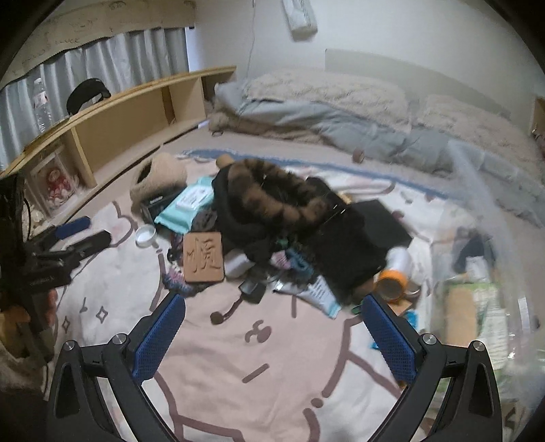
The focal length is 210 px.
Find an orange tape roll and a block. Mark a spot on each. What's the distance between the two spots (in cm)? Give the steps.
Orange tape roll: at (391, 285), depth ~ 23.0 cm
Block: at (203, 256), depth ~ 30.7 cm
Difference across the image ~ 25.7 cm
Depth difference = 30.7 - 23.0 = 7.7 cm
Straight-line distance = sqrt(difference across the image**2 + depth difference**2) = sqrt(25.7**2 + 7.7**2) = 26.8 cm
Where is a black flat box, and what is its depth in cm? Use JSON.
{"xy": [381, 221], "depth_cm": 31.9}
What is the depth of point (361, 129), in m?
0.609
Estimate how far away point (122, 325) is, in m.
0.238
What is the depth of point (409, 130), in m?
0.549
